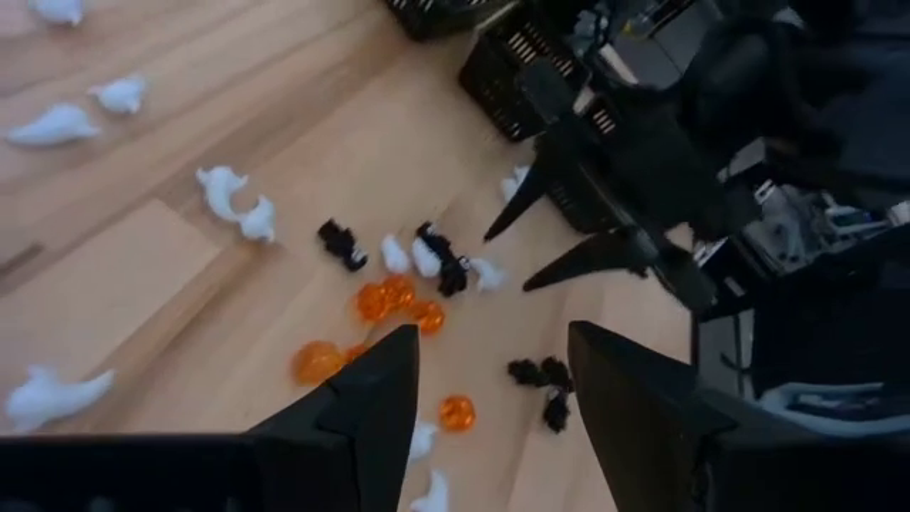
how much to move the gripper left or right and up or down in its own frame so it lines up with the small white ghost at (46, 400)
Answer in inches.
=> 7 to the left and 2 down
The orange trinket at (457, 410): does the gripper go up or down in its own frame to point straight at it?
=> down
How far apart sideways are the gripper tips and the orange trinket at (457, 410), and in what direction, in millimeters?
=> 12 to the left
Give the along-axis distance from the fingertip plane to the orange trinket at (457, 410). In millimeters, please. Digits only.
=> 146
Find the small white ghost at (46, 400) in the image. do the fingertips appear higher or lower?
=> higher
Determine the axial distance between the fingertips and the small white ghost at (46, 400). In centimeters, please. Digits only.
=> 5
